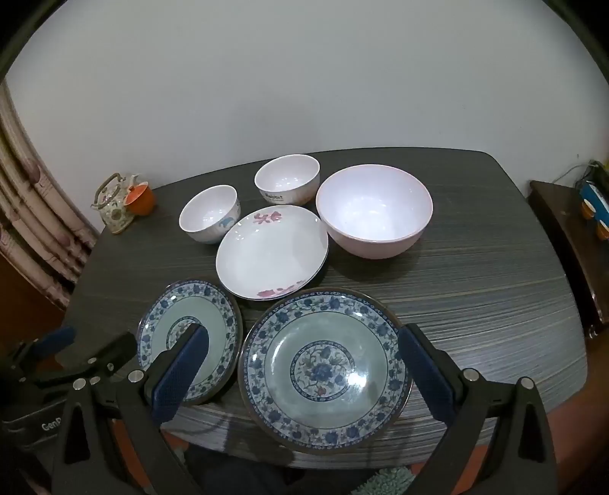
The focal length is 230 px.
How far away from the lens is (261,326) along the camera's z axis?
269mm

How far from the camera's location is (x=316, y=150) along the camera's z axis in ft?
1.65

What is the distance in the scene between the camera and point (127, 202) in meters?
0.46

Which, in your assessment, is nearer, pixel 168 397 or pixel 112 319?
pixel 168 397

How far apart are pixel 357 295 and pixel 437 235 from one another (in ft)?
0.55

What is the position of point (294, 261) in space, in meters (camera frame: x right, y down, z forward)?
(-0.012, 0.003, 0.329)

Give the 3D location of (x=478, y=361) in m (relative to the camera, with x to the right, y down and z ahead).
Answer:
(0.206, 0.120, 0.202)

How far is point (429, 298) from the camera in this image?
265mm

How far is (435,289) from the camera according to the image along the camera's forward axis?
10.62 inches

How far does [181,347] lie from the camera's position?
0.08 metres

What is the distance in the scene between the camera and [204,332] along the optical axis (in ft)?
0.33

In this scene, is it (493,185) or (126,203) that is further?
(126,203)

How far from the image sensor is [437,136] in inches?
16.63

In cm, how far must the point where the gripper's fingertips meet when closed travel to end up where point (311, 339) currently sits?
14.5

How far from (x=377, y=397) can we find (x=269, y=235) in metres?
0.27

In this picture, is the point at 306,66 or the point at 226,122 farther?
the point at 226,122

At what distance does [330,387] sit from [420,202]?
24.7 centimetres

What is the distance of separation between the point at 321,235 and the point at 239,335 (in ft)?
0.56

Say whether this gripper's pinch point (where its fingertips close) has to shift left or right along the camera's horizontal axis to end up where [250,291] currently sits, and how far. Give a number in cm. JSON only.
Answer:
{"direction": "left", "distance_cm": 7.1}

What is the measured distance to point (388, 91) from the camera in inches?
14.35

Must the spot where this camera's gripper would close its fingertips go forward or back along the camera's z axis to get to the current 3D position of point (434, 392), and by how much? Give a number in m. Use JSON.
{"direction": "back", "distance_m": 0.061}

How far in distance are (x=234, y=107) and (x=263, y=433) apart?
0.57m

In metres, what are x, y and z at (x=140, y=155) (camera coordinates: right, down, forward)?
(-0.454, -0.290, 0.496)

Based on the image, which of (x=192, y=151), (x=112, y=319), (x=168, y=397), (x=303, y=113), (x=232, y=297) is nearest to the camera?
(x=168, y=397)

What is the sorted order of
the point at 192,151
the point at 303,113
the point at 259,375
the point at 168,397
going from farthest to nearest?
the point at 192,151, the point at 303,113, the point at 259,375, the point at 168,397

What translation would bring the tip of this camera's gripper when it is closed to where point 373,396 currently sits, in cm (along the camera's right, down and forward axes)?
(7.2, 10.6, 8.0)

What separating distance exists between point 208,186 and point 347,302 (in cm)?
43.3
